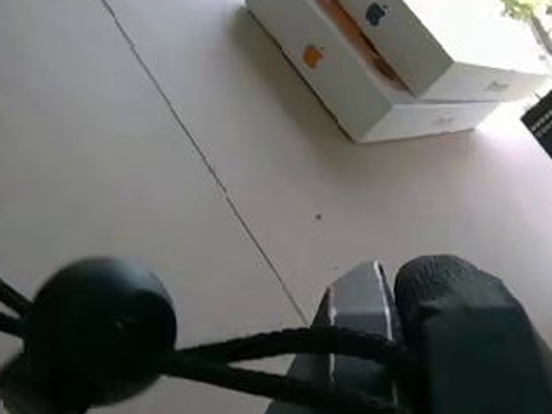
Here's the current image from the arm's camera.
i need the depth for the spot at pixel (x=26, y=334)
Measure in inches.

2.9 inches

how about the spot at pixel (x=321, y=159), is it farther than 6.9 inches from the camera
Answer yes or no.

yes

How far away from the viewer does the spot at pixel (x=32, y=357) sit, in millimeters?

71 millimeters

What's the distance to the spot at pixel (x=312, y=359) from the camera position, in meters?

0.071 meters

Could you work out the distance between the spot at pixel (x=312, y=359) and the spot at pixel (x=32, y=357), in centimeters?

2.9 centimeters

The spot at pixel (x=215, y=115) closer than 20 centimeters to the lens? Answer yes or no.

no

